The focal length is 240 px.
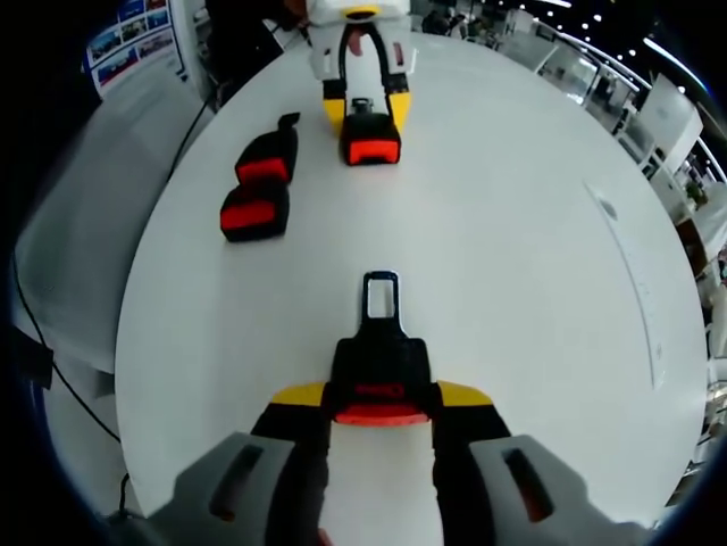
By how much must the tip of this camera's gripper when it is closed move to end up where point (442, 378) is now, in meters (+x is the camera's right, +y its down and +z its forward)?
(0.038, -0.003, 0.004)

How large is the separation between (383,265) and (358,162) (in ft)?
0.34

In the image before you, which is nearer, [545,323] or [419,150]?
[545,323]

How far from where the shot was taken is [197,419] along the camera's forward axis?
0.11m

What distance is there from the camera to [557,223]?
0.18 meters

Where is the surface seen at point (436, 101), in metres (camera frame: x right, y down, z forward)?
(0.099, -0.266, 0.281)

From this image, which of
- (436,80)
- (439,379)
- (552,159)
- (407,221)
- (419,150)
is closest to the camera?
(439,379)

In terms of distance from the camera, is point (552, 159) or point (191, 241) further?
point (552, 159)

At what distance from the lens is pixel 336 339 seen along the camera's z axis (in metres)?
0.14

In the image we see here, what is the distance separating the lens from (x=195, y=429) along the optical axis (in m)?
0.11

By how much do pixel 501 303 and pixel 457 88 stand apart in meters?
0.42

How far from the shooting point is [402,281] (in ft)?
0.51

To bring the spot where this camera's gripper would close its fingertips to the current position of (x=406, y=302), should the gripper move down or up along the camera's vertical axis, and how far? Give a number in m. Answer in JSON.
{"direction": "up", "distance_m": 0.047}

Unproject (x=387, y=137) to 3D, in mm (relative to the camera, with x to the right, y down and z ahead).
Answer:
(15, -121, 180)

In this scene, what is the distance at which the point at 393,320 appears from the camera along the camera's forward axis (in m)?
0.14

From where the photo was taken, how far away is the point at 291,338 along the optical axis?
0.14 metres

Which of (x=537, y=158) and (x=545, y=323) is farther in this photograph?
(x=537, y=158)

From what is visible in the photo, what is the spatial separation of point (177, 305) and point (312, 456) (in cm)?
16.2

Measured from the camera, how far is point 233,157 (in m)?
0.22

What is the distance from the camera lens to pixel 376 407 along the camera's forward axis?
103 millimetres

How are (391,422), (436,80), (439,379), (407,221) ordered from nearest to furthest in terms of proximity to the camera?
(391,422) → (439,379) → (407,221) → (436,80)

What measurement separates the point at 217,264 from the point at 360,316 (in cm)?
11.9

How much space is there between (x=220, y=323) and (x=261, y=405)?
6.3 centimetres

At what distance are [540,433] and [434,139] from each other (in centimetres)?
29.1

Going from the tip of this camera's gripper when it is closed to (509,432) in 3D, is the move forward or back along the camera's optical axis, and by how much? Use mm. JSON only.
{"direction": "back", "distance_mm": 65}

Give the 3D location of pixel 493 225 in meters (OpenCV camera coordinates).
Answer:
(0.102, -0.044, 0.178)

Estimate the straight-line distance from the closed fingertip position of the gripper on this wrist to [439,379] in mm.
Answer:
36
